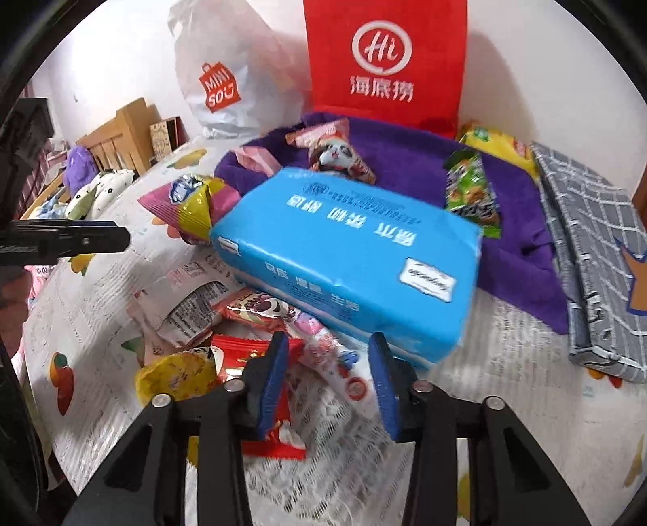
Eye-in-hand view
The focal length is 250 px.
Query: Judging by depth only, is the surface at column 455, row 232 nearer to the viewer than the surface at column 523, row 213? Answer yes or no.
Result: yes
Query: Find the difference in distance from the camera, the surface at column 470, row 394 versus the surface at column 466, row 315.
Result: 25mm
Query: Please tell me the depth of the surface at column 500, row 269 as seen from the camera.
Result: 151mm
